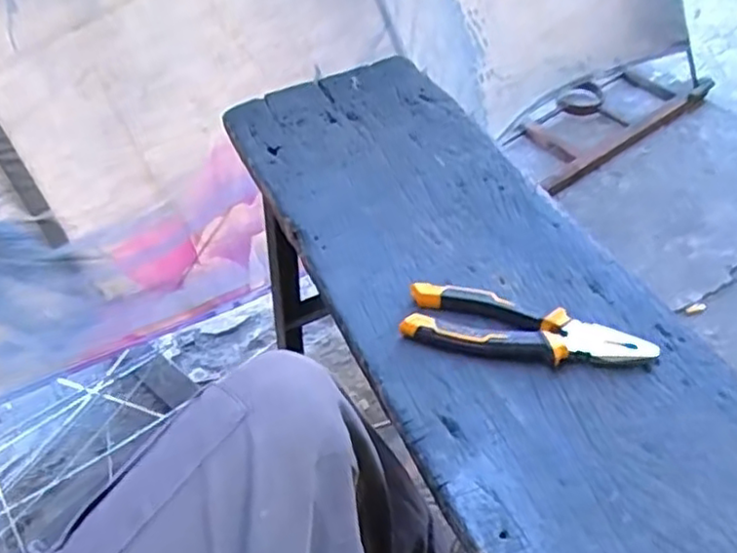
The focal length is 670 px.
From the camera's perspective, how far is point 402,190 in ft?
2.252

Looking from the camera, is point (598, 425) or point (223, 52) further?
point (223, 52)

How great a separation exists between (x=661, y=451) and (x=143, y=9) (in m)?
0.828

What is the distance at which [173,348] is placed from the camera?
1.062 m

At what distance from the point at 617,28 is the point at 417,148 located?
0.844 m

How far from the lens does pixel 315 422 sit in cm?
41.6

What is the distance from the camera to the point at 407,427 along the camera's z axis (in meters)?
0.509

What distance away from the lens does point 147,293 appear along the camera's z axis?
1036mm

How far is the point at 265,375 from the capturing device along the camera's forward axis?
1.437ft

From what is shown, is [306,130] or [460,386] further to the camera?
[306,130]

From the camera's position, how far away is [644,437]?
0.489 m

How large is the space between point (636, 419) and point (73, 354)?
30.80 inches

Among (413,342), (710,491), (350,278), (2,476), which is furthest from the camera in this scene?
(2,476)

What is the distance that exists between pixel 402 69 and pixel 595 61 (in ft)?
2.348

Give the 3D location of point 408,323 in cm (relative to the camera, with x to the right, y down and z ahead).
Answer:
(3.3, 3.8, 54.6)

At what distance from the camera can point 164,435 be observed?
428 millimetres

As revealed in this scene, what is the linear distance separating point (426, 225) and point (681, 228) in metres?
0.717

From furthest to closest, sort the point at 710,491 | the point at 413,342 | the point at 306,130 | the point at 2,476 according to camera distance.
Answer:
the point at 2,476 → the point at 306,130 → the point at 413,342 → the point at 710,491

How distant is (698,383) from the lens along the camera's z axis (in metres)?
0.511

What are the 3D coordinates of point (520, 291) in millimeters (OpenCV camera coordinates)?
(134, 13, 593)

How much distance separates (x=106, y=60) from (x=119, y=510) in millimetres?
694

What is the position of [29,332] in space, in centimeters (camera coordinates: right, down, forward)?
(-47.7, 7.8, 95.8)

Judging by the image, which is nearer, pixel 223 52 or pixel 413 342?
pixel 413 342
